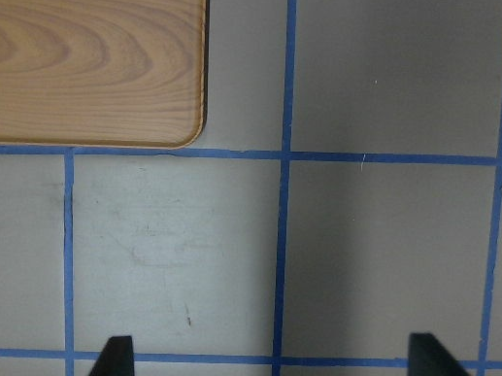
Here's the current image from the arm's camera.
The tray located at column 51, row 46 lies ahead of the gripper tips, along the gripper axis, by 34.6 centimeters.
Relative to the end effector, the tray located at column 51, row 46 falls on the left.
